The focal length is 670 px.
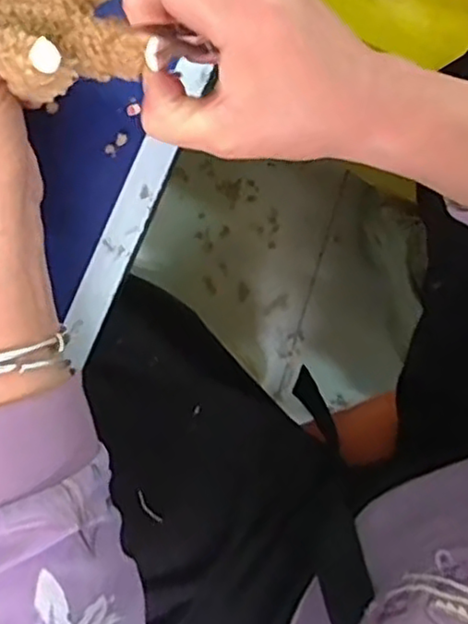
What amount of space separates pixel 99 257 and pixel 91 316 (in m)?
0.032

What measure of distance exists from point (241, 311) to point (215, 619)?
46.5 cm

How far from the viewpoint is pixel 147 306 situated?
514 millimetres

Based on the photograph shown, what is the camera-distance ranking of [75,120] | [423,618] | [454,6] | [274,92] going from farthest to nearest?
[454,6], [75,120], [423,618], [274,92]

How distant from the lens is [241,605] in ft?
1.580

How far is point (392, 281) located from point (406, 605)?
1.898ft

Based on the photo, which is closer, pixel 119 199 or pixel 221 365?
pixel 119 199

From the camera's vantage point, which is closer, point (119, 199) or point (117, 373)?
point (119, 199)

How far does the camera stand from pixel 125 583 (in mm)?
349

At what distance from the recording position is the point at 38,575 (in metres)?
0.309

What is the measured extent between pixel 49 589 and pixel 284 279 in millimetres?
640

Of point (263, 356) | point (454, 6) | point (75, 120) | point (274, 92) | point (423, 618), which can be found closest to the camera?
point (274, 92)

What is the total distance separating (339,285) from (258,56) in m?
0.659

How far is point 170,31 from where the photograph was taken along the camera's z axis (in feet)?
0.835

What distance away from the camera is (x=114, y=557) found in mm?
345

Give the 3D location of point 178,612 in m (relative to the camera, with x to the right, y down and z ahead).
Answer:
(-0.036, 0.183, 0.467)

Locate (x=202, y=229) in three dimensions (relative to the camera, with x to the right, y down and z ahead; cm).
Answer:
(-4.3, -11.4, 90.5)

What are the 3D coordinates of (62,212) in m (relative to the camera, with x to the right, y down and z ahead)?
(-0.095, -0.055, 0.366)

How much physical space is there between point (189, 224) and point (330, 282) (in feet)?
0.664

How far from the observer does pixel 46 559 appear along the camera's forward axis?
31.1 cm

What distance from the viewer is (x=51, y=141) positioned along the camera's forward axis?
1.199 ft

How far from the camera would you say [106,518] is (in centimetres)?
33.5
